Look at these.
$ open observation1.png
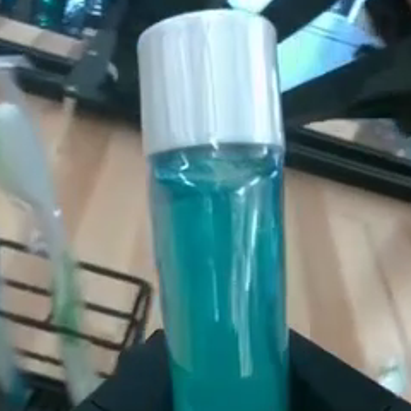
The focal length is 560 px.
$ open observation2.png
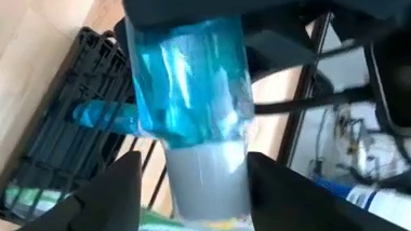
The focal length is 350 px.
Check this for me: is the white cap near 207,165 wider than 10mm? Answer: yes
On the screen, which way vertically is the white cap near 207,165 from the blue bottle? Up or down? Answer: down
